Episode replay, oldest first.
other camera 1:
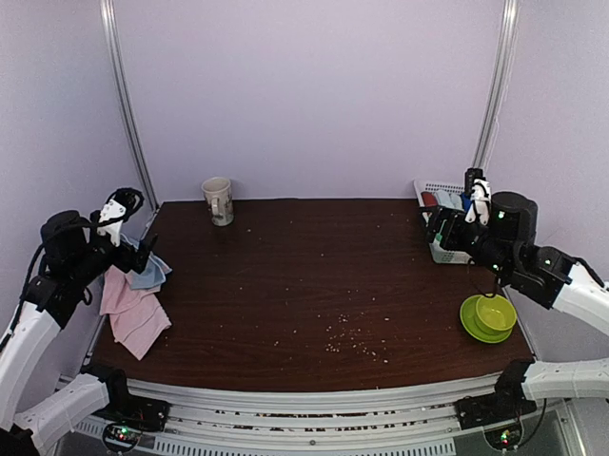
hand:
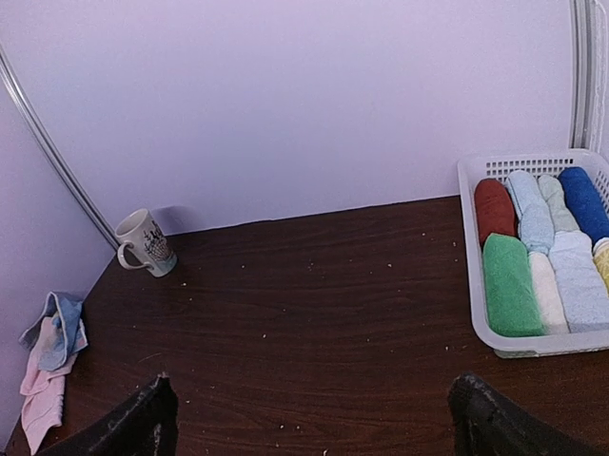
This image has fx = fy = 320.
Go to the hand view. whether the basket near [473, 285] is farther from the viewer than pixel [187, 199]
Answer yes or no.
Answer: no
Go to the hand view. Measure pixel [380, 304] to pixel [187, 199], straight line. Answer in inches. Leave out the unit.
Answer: 19.7
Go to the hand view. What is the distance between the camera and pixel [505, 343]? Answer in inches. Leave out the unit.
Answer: 9.6
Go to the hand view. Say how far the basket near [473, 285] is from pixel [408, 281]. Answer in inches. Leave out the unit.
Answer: 6.4
